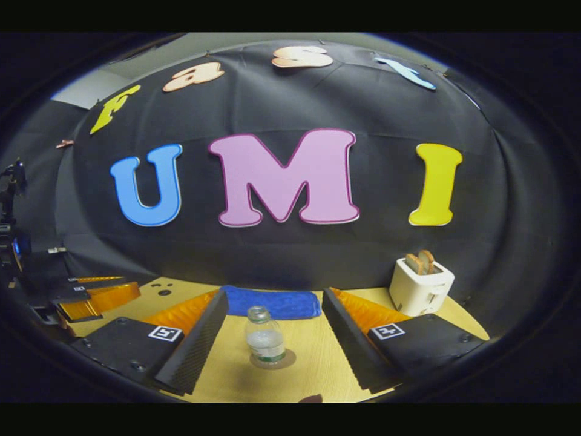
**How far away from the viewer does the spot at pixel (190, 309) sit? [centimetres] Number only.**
10.1

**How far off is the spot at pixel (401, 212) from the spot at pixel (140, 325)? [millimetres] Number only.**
644

